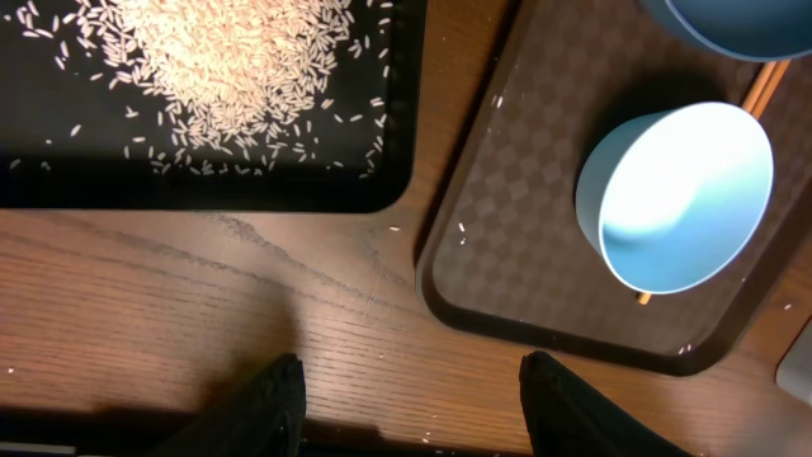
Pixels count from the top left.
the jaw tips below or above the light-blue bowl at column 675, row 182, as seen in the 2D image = below
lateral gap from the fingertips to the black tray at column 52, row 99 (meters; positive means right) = -0.177
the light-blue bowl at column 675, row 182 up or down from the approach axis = down
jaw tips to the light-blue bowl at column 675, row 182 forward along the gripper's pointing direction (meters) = 0.202
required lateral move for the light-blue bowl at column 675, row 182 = right
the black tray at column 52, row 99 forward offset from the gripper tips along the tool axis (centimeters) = 13.9
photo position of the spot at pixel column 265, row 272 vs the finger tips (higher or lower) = higher
